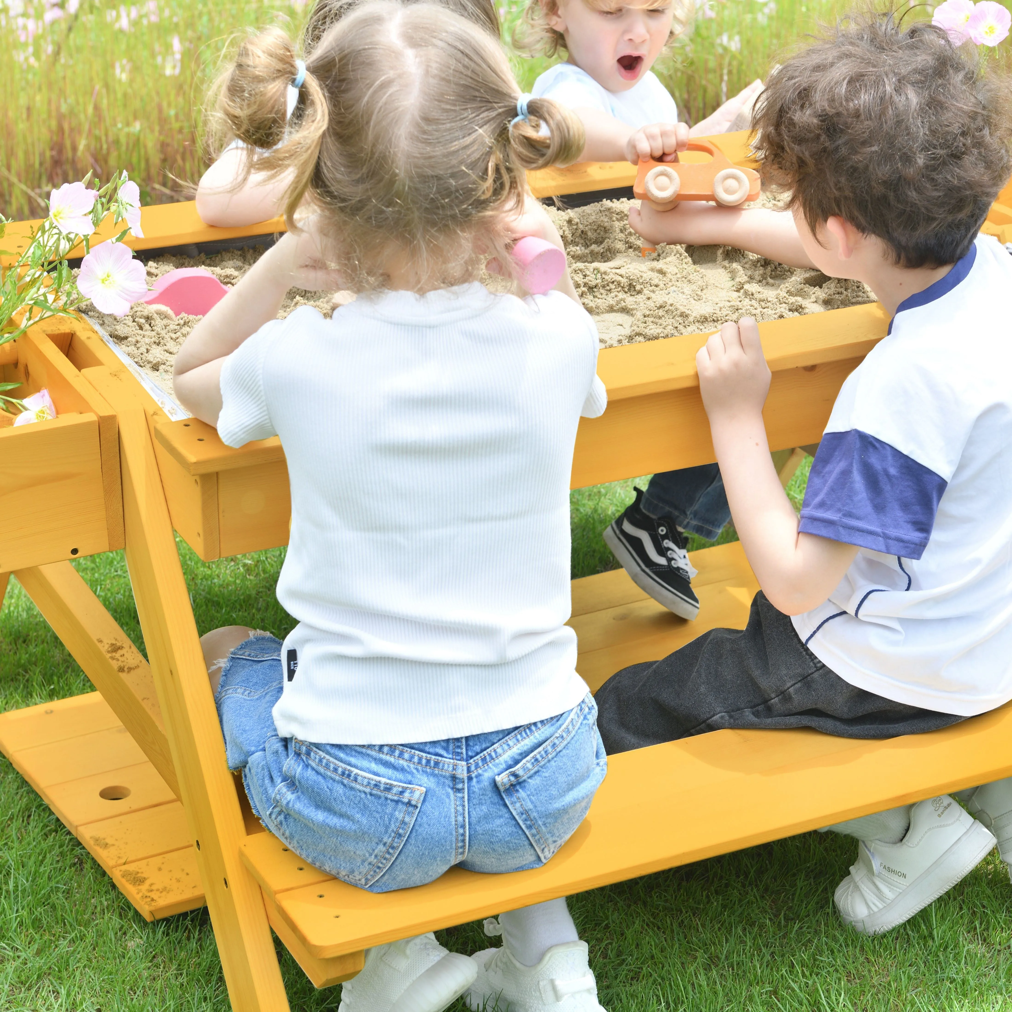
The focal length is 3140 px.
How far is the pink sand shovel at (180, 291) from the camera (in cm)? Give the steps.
Edge pixels: (147, 292), (227, 292)
True size ≈ 7.0 cm
Size in the image = 227 - 147 = 80 px
Distance from the camera = focal length × true size / size in the image = 3140 × 7.0 / 80 = 274.8 cm
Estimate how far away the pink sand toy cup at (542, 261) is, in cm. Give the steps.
Edge pixels: (535, 236), (535, 294)
True size ≈ 4.7 cm
Size in the image = 294 - 236 = 58 px
Distance from the camera = focal length × true size / size in the image = 3140 × 4.7 / 58 = 254.4 cm
